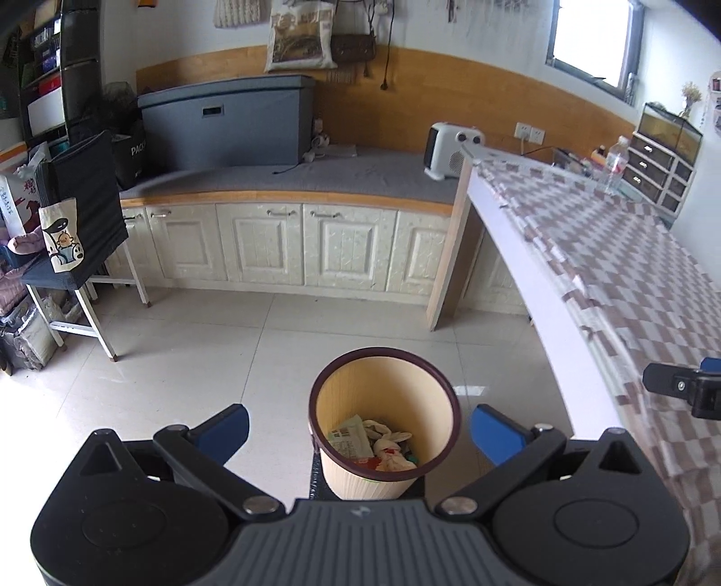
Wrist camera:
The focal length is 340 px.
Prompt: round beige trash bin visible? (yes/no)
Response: yes

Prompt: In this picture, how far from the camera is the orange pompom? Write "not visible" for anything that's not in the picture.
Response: not visible

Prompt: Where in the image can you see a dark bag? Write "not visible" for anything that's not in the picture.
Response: x=128, y=158

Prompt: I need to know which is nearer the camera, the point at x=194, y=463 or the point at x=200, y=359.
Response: the point at x=194, y=463

